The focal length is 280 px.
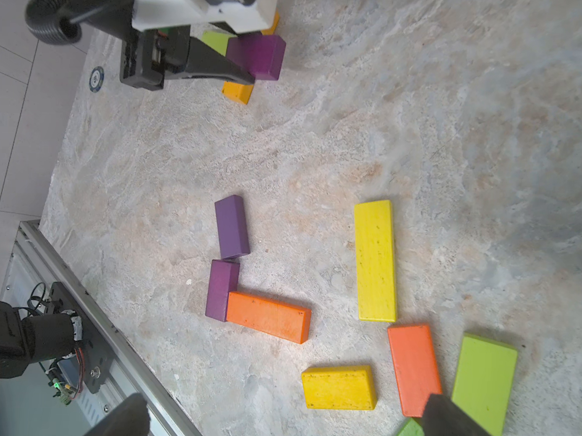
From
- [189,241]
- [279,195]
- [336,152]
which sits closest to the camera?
[336,152]

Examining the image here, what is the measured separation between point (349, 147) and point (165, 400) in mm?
357

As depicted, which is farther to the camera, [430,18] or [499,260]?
[430,18]

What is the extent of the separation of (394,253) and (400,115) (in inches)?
4.35

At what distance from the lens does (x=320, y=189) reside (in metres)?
0.278

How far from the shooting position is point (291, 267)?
0.282 meters

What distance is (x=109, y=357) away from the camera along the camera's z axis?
39.0 centimetres

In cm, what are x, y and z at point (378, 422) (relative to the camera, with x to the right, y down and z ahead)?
(7.3, 16.0, 22.3)

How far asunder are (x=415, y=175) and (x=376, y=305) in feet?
0.344

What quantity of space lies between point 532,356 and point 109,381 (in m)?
0.497

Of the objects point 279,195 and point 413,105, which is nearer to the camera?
point 413,105

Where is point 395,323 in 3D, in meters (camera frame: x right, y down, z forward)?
(0.086, 0.082, 0.228)

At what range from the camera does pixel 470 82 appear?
231 millimetres

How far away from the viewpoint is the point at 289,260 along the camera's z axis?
28.3cm

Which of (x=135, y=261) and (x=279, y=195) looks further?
(x=135, y=261)

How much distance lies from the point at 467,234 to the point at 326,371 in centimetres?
15.4

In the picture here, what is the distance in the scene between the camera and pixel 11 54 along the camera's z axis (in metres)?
0.512

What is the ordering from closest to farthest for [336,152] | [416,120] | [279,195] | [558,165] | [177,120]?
[558,165]
[416,120]
[336,152]
[279,195]
[177,120]

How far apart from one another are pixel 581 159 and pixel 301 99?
22.5 centimetres

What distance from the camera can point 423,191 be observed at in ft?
0.769

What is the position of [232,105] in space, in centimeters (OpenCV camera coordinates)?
(-7.0, -12.3, 34.7)

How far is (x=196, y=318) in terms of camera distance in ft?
1.093

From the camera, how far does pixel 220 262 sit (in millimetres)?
307
